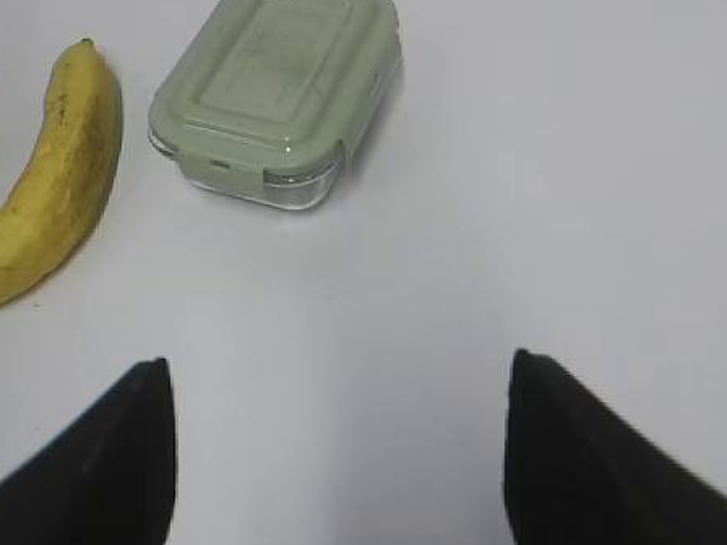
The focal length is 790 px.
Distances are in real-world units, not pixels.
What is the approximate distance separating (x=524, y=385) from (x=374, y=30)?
338mm

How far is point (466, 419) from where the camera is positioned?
0.36 metres

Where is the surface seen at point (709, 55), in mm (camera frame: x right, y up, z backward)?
(204, 128, -473)

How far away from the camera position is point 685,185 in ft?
1.38

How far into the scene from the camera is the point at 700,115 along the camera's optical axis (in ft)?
1.47

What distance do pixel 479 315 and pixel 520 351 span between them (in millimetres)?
27

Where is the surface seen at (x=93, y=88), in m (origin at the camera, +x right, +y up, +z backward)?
(-0.149, 0.102, -0.436)

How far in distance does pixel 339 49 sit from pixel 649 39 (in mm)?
202

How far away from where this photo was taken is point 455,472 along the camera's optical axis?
34.4 centimetres

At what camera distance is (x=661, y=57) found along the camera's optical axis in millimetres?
474

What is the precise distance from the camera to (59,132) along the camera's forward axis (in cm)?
41.2

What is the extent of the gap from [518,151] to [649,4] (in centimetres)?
15.1

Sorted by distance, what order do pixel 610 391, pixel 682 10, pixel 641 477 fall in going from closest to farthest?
pixel 641 477, pixel 610 391, pixel 682 10

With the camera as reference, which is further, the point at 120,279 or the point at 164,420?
the point at 120,279

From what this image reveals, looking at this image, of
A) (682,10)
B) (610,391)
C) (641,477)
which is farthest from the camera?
(682,10)

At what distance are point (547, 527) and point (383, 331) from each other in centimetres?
28.0

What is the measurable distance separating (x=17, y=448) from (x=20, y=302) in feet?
0.26

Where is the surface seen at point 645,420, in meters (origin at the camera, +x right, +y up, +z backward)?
(0.122, -0.064, -0.353)

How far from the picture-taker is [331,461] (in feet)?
1.14

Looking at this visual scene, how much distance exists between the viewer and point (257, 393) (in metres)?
0.37

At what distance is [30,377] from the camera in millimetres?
377

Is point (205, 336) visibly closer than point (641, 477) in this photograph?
No
